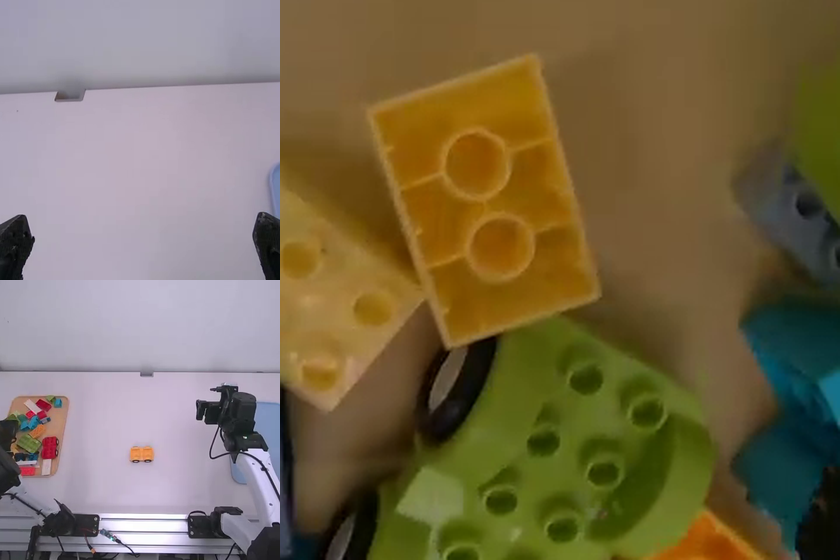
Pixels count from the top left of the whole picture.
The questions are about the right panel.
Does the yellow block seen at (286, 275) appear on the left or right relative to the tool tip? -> Left, I think.
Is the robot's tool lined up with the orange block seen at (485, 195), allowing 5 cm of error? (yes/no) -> Yes.
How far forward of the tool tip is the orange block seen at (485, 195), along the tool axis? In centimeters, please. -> Something like 5.3 cm.
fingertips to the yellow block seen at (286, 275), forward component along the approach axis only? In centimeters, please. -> 4.6 cm or so.
